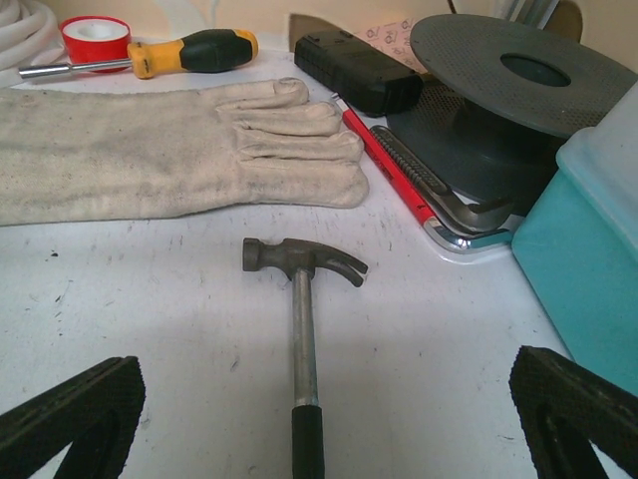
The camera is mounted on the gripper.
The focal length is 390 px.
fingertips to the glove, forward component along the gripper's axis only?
14 cm from the fingertips.

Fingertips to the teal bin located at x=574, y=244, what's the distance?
roughly 17 cm

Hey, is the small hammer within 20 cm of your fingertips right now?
yes

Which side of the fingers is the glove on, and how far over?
13 cm to the left, roughly.

